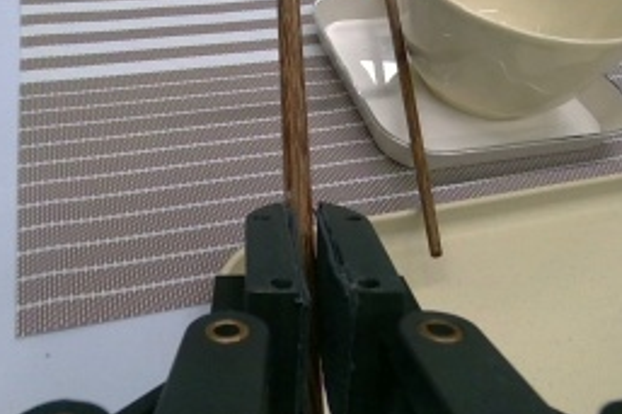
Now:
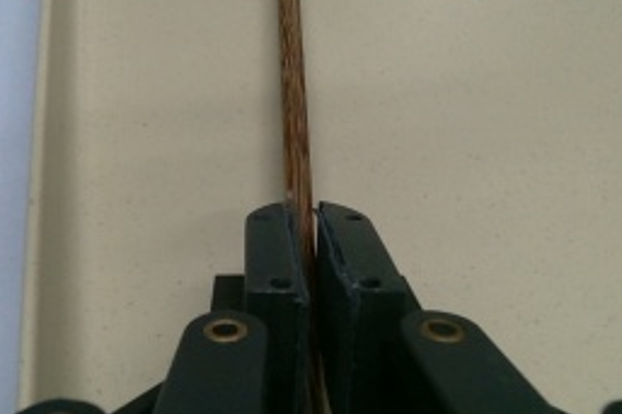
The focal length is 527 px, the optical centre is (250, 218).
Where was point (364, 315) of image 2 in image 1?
on the gripper
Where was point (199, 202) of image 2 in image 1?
out of view
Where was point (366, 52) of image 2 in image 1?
out of view
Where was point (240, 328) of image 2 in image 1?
on the gripper
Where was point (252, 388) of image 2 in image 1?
on the gripper
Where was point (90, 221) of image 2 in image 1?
out of view
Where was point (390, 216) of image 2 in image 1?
out of view
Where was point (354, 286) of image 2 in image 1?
on the gripper
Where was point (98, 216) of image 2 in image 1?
out of view
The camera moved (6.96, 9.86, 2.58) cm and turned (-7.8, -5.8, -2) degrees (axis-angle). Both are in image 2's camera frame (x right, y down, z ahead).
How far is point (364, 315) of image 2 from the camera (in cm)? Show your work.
Match in image 1: it moves with the camera, so can't triangulate
Depth ~ 7.2 cm
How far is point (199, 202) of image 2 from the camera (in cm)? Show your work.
Match in image 1: out of view, so can't triangulate
Depth ~ 12.8 cm
